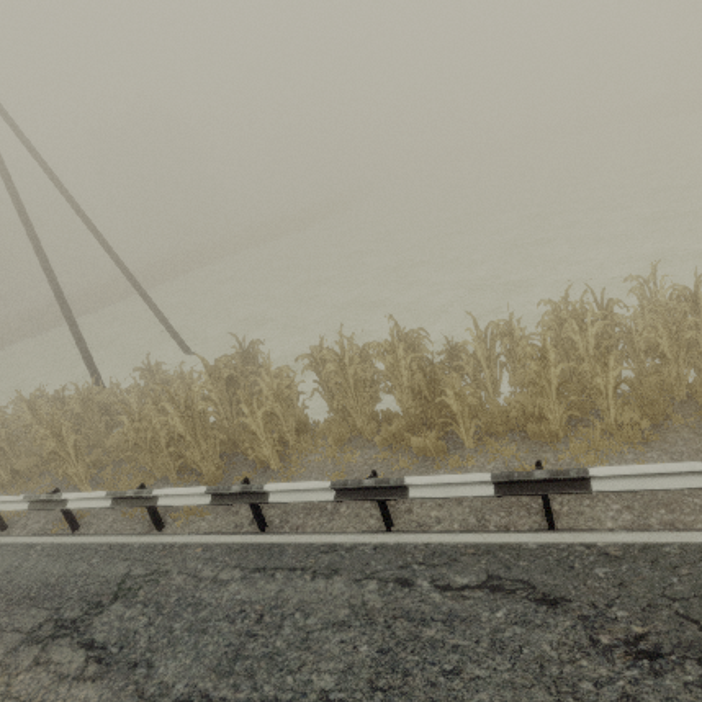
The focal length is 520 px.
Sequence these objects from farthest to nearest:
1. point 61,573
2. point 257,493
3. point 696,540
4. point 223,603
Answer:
point 61,573 > point 257,493 > point 223,603 > point 696,540

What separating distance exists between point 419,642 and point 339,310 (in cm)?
1648

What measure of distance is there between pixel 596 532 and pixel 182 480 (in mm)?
7101

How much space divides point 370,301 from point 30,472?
1279 centimetres

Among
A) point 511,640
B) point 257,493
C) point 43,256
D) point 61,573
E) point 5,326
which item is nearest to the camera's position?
point 511,640

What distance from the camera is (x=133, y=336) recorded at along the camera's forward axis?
29047mm

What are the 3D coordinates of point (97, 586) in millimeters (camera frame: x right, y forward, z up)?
(-3577, 7435, -3297)

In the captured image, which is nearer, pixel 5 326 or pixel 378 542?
pixel 378 542

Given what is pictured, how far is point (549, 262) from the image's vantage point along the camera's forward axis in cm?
1879

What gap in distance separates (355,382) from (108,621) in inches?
200

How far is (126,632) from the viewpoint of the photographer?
6.40 meters

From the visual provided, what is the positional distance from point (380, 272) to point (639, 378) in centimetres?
1756

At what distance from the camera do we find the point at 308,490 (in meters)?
6.86

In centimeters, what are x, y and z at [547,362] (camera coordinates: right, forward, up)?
(277, 748, -14)

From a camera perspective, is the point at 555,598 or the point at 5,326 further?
the point at 5,326

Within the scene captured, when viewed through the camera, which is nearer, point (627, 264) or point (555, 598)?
point (555, 598)

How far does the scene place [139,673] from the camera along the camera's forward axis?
18.8 ft

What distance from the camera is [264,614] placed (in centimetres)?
606

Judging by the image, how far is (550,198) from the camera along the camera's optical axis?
101 ft

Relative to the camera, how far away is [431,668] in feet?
16.0

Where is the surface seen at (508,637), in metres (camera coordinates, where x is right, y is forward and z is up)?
(1.44, 4.96, -2.62)

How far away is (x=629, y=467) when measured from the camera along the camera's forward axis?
545 centimetres
